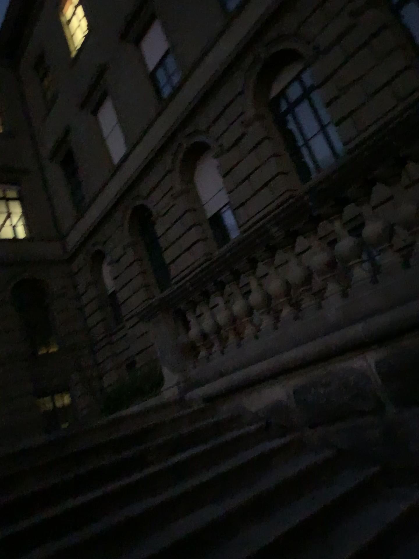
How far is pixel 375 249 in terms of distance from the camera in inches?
130

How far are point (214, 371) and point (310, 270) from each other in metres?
1.53

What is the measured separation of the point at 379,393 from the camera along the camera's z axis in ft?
10.3

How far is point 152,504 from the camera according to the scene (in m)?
2.84

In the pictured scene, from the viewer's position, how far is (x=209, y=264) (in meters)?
4.61

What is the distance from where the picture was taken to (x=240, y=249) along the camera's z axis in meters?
4.25

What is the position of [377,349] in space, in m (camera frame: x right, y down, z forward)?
(1.15, 0.51, 3.14)

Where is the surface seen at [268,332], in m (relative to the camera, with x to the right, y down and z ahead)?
(0.54, 0.52, 4.16)

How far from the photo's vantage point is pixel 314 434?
3512 millimetres

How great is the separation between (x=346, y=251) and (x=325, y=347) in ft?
2.43

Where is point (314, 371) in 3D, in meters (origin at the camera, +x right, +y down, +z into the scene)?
(0.82, 0.76, 3.59)

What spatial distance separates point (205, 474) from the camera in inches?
124

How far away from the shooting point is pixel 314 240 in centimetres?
372

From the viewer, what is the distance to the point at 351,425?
3.31m
